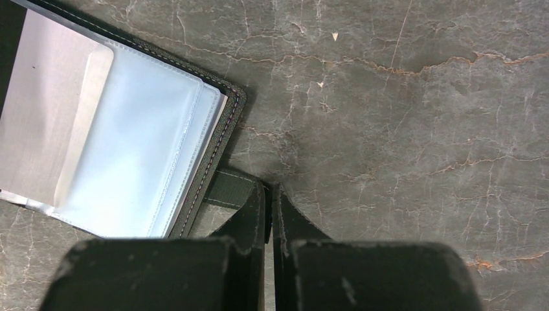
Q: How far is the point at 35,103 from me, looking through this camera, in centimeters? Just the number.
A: 12.6
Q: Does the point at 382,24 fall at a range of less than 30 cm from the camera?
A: Yes
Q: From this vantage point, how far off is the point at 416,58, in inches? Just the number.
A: 5.7
